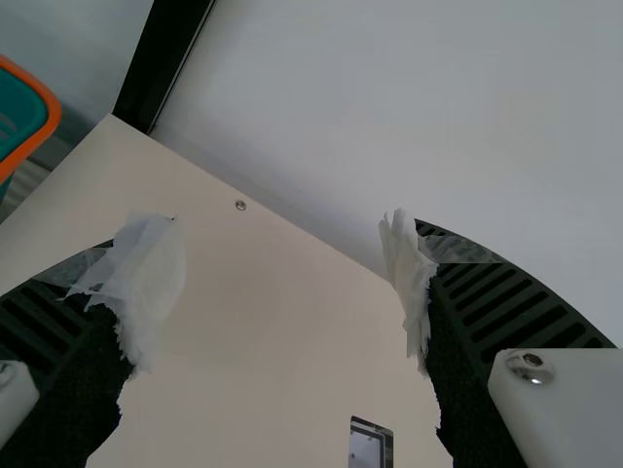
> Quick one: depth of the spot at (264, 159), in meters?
The spot at (264, 159) sits about 0.49 meters away.
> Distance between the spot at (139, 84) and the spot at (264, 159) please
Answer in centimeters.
17 centimeters
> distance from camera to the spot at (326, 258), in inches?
Looks like 20 inches.
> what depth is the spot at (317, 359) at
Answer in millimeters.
About 415 millimeters.
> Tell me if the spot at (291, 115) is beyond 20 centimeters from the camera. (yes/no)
yes
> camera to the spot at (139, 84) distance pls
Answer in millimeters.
That's 395 millimeters.
